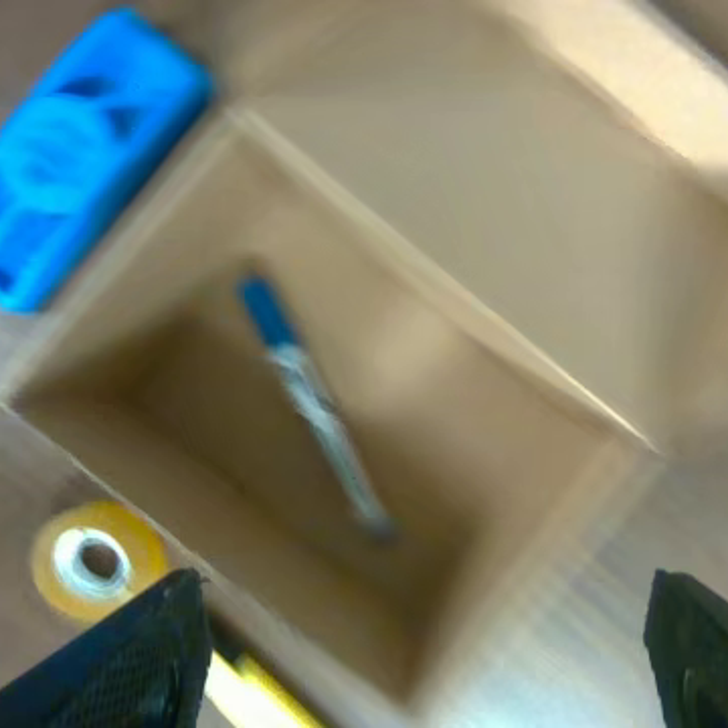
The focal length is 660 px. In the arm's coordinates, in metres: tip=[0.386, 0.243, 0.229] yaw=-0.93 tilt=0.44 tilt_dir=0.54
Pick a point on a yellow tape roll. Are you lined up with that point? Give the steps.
Yellow tape roll: pixel (100, 559)
Spot straight below the gripper: (412, 434)
Gap right in the picture ≈ -0.157 m
Gap up in the picture ≈ -0.064 m
Picture right, in the arm's axes = (cos(yaw), sin(yaw)) = (cos(-0.93), sin(-0.93)) = (0.598, -0.802)
Picture up, in the arm's axes = (-sin(yaw), cos(yaw)) = (0.802, 0.598)
Move = gap right × picture right + gap up × picture up = -0.157 × (0.598, -0.802) + (-0.064) × (0.802, 0.598) = (-0.145, 0.088) m
New position = tip + move = (0.386, 0.243) + (-0.145, 0.088) = (0.241, 0.331) m
Distance to move = √((-0.145)² + 0.088²) = 0.170 m
Lined up (within 0.02 m)? 0.170 ≥ 0.02, so no
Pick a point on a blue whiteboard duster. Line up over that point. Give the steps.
Blue whiteboard duster: pixel (81, 144)
Spot straight below the gripper: (412, 434)
Gap right in the picture ≈ -0.156 m
Gap up in the picture ≈ 0.137 m
Picture right, in the arm's axes = (cos(yaw), sin(yaw)) = (cos(-0.93), sin(-0.93)) = (0.598, -0.802)
Picture up, in the arm's axes = (-sin(yaw), cos(yaw)) = (0.802, 0.598)
Move = gap right × picture right + gap up × picture up = -0.156 × (0.598, -0.802) + 0.137 × (0.802, 0.598) = (0.017, 0.207) m
New position = tip + move = (0.386, 0.243) + (0.017, 0.207) = (0.403, 0.450) m
Distance to move = √(0.017² + 0.207²) = 0.208 m
Lined up before the move (within 0.02 m)? 0.208 ≥ 0.02, so no
